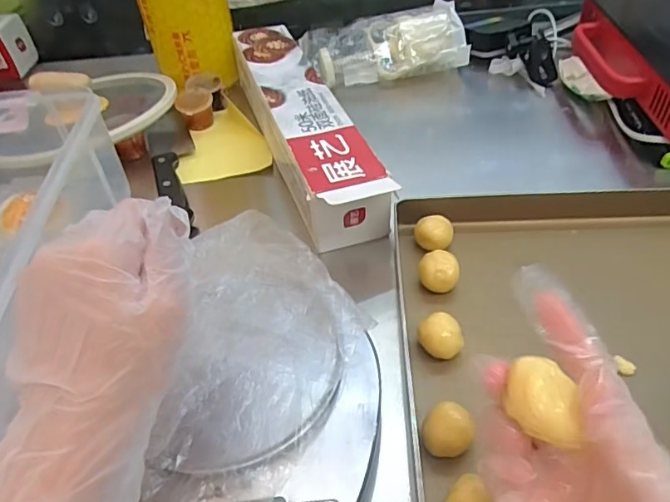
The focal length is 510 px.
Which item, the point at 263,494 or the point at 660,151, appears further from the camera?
the point at 660,151

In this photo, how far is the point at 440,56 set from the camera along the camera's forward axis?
1.869ft

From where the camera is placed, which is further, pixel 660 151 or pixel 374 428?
pixel 660 151

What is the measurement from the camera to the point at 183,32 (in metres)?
0.555

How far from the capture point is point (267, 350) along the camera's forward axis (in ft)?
0.984

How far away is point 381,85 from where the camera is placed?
2.053 feet

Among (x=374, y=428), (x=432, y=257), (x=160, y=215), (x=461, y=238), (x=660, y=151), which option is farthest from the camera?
(x=660, y=151)

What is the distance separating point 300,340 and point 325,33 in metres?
0.472

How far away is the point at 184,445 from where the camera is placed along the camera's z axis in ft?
0.862

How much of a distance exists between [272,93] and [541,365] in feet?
1.220

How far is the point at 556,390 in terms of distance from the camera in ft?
0.601

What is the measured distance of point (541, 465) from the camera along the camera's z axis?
213mm

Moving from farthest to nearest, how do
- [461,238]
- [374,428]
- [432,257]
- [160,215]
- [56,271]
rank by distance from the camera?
[461,238], [432,257], [374,428], [160,215], [56,271]

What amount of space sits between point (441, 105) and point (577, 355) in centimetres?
43.4

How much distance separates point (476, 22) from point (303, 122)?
32.2cm

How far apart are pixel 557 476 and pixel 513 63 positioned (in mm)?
492

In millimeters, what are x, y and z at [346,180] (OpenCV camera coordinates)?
(8, -52, 379)

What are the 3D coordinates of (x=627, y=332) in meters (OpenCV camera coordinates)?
(0.197, 0.055, 0.346)

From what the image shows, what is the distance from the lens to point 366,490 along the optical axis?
10.80 inches

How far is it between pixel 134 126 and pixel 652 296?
46.5cm

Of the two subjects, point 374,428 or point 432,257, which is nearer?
point 374,428

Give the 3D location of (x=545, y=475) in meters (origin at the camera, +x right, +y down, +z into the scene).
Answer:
(0.086, 0.092, 0.211)

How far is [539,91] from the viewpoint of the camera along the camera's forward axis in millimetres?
559
